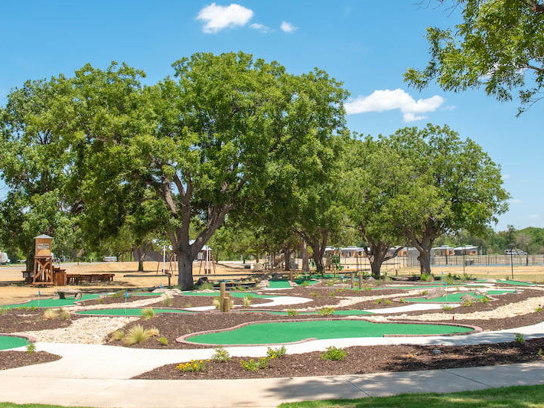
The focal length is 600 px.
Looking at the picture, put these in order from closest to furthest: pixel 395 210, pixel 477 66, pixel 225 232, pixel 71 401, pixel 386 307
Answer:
1. pixel 71 401
2. pixel 477 66
3. pixel 386 307
4. pixel 395 210
5. pixel 225 232

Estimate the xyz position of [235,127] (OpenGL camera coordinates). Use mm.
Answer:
(-1862, 3898, -30191)

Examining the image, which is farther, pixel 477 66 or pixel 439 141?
pixel 439 141

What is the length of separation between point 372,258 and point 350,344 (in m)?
32.9

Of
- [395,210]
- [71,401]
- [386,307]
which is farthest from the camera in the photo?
[395,210]

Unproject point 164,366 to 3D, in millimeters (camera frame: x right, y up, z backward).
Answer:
(-1868, -2807, -10472)

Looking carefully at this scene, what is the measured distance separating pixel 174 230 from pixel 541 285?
1997 cm

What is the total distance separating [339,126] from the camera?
1345 inches

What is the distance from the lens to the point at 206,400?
7.92 meters

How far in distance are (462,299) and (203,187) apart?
13.3m

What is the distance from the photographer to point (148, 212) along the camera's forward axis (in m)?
33.9

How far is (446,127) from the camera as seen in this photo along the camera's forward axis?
42279 millimetres

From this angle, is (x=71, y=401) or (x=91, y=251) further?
(x=91, y=251)

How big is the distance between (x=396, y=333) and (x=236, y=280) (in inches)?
1056

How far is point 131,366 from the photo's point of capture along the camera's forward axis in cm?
1075

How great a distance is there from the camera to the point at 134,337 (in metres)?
13.2

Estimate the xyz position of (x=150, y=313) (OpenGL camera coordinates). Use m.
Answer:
(-3.52, -3.16, -17.43)

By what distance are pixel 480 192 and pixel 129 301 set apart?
26152 millimetres

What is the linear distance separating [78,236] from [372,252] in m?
21.6

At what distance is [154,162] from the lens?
30.7 m

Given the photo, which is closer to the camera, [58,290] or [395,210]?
[58,290]

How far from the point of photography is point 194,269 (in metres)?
67.9

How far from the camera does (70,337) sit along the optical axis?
14.6 meters
